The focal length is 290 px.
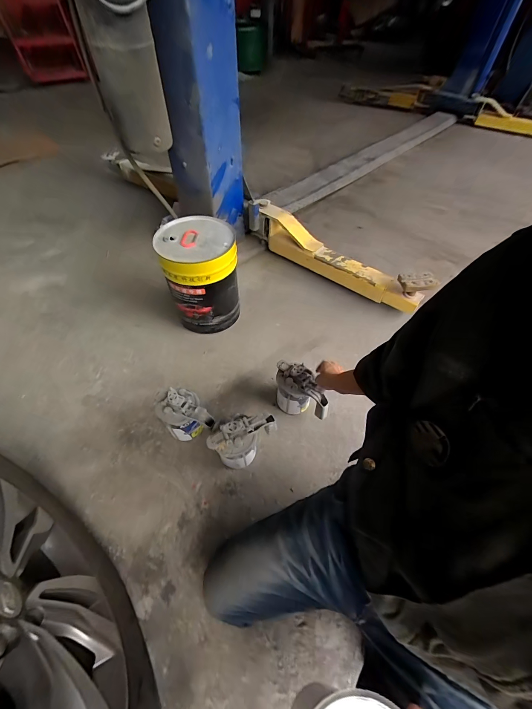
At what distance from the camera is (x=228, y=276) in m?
0.956

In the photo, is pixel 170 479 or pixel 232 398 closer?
pixel 170 479

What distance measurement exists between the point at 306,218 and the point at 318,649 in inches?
66.81

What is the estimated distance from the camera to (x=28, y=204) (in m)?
1.617

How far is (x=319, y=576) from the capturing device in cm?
47.8

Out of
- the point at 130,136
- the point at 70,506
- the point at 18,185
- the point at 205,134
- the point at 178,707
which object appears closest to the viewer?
the point at 178,707

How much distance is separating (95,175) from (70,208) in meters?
0.250

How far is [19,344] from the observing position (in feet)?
3.430

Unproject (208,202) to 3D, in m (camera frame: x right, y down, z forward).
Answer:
(-0.243, -0.643, 1.219)

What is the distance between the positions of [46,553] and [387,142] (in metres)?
2.699

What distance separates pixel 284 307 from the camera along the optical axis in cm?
121.9

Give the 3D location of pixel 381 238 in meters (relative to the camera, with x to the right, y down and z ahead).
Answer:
(0.582, -0.584, 1.453)

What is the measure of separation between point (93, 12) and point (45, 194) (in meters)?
1.238

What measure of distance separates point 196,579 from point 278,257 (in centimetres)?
122.0

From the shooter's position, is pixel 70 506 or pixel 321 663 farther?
pixel 70 506

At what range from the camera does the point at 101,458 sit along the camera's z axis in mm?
845

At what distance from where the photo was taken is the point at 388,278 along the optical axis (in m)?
1.143

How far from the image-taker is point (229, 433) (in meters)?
0.713

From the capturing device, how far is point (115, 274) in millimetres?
1197

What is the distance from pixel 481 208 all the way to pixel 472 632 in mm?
1799

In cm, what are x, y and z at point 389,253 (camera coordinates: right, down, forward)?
(62.7, -51.2, 145.8)

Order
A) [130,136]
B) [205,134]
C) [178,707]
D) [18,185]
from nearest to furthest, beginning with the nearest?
[178,707] < [130,136] < [205,134] < [18,185]

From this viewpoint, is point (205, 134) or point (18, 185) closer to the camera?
point (205, 134)
